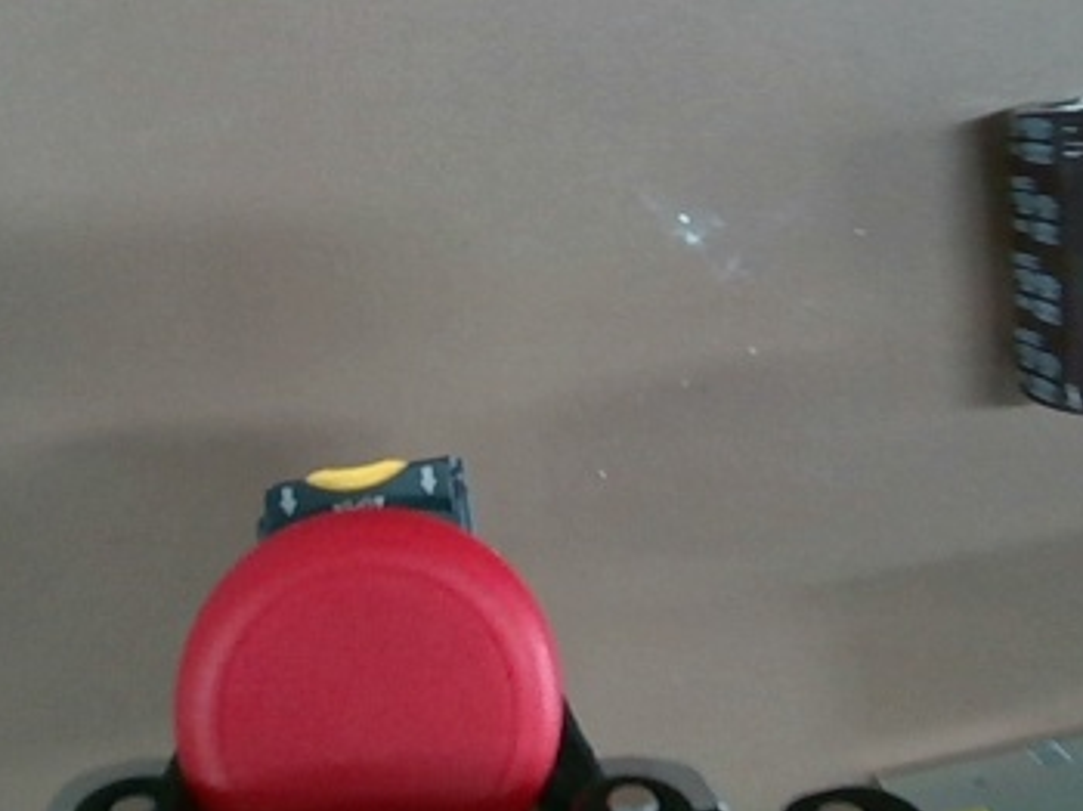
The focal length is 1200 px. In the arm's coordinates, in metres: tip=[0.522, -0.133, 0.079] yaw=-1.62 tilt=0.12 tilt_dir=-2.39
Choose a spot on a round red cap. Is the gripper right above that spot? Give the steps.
Round red cap: at (369, 704)
Going straight down, the gripper lands at: (382, 490)
Offset right in the picture: about -0.002 m
Offset up in the picture: about 0.026 m (measured parallel to the ground, though from here the point appears below the landing spot)
Picture right, in the arm's axes = (cos(yaw), sin(yaw)) = (cos(-1.62), sin(-1.62)) = (-0.049, -0.999)
Picture up, in the arm's axes = (-sin(yaw), cos(yaw)) = (0.999, -0.049)
Move = offset right * picture right + offset up * picture up = -0.002 * (-0.049, -0.999) + 0.026 * (0.999, -0.049) = (0.026, 0.001) m
Goal = tip + move = (0.522, -0.133) + (0.026, 0.001) = (0.548, -0.132) m
Distance to move = sqrt(0.026^2 + 0.001^2) = 0.026 m
Lined up (within 0.02 m)? 0.026 >= 0.02, so no
